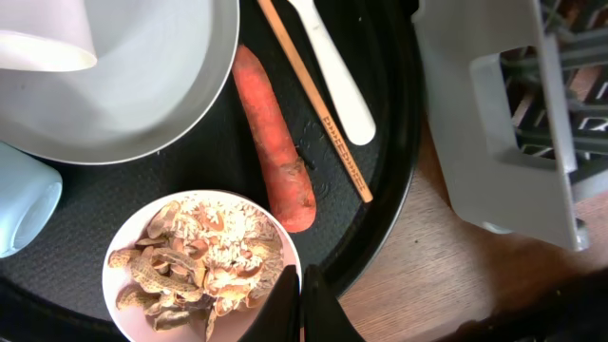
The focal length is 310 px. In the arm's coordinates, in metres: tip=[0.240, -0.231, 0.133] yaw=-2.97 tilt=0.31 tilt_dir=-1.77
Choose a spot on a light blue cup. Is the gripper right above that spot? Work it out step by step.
Light blue cup: pixel (30, 180)
Spot straight below the gripper: (283, 194)
Offset right in the picture ≈ -0.146 m
Offset up in the picture ≈ 0.013 m
Picture right, in the arm's axes = (cos(yaw), sin(yaw)) = (cos(-2.97), sin(-2.97)) = (-0.985, -0.171)
Picture up, in the arm's axes = (-sin(yaw), cos(yaw)) = (0.171, -0.985)
Move = offset right × picture right + offset up × picture up = -0.146 × (-0.985, -0.171) + 0.013 × (0.171, -0.985) = (0.146, 0.012) m
Target = tip + move = (0.240, -0.231) + (0.146, 0.012) = (0.386, -0.219) m
Length of the move = √(0.146² + 0.012²) = 0.146 m
Lined up (within 0.02 m)? 0.146 ≥ 0.02, so no
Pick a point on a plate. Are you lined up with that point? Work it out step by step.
Plate: pixel (102, 114)
Spot straight below the gripper: (283, 194)
Offset right in the picture ≈ -0.121 m
Offset up in the picture ≈ 0.051 m
Picture right, in the arm's axes = (cos(yaw), sin(yaw)) = (cos(-2.97), sin(-2.97)) = (-0.985, -0.171)
Picture up, in the arm's axes = (-sin(yaw), cos(yaw)) = (0.171, -0.985)
Move = offset right × picture right + offset up × picture up = -0.121 × (-0.985, -0.171) + 0.051 × (0.171, -0.985) = (0.128, -0.030) m
Target = tip + move = (0.240, -0.231) + (0.128, -0.030) = (0.368, -0.261) m
Length of the move = √(0.128² + (-0.030)²) = 0.131 m
Lined up (within 0.02 m)? 0.131 ≥ 0.02, so no
